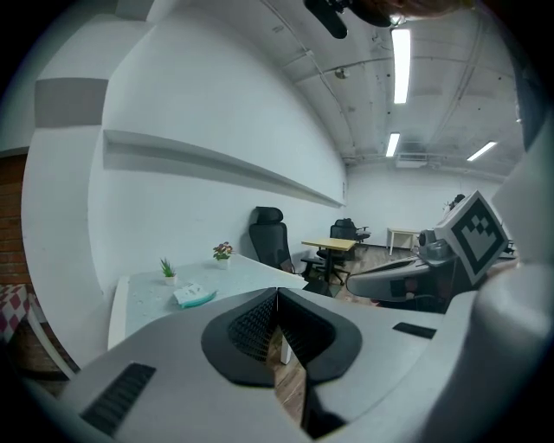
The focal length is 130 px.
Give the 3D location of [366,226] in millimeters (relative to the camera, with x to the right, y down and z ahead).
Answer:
(3248, 137, 4184)

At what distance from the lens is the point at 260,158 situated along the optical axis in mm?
1039

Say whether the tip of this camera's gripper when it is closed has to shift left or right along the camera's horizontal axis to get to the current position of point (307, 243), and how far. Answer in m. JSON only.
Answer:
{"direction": "right", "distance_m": 0.410}

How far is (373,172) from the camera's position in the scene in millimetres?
3958

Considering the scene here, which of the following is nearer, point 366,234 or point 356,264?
point 356,264

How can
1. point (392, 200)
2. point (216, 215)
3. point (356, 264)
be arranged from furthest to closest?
point (392, 200) > point (356, 264) > point (216, 215)

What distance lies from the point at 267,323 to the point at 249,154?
107.0 cm

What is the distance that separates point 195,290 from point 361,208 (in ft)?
17.04

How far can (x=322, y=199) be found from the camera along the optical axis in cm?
276.6

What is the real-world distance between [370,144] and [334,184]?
202.8cm

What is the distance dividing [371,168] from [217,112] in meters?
5.26

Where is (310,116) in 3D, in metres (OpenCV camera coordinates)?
(0.581, -1.849, 1.863)

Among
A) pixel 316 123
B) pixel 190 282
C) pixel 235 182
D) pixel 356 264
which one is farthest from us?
pixel 356 264

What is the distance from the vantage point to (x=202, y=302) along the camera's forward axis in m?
0.39

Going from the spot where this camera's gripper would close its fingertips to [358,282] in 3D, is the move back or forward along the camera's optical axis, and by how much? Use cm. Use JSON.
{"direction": "forward", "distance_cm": 2.5}

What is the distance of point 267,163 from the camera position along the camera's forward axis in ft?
3.64

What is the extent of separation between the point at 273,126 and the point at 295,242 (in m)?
1.51

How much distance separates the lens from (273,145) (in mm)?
1147

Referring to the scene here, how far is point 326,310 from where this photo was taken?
0.211 ft

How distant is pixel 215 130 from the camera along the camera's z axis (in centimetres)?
69.3

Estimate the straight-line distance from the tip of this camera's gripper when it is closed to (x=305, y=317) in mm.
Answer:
42

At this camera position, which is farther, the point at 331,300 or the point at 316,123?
the point at 316,123

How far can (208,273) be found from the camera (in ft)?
2.13

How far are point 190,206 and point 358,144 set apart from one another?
15.122 feet

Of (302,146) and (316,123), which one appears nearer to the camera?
(302,146)

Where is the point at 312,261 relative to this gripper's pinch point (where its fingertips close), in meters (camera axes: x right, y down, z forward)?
(0.363, 0.352, 1.176)

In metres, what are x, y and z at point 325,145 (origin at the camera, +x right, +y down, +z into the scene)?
(1.024, -1.636, 2.449)
